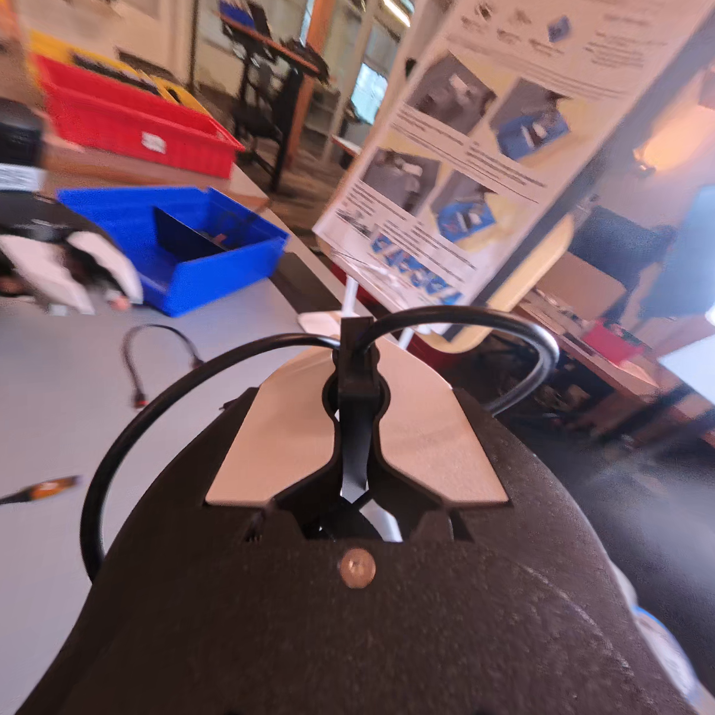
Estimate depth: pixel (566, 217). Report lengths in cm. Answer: around 35.9 cm
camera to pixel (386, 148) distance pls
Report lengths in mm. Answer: around 463 mm
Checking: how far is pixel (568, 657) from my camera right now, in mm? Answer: around 41 mm
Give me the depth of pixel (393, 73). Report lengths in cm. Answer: around 424.4 cm
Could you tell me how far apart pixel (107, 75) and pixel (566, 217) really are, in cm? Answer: around 123.0 cm
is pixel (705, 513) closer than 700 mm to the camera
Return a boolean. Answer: false
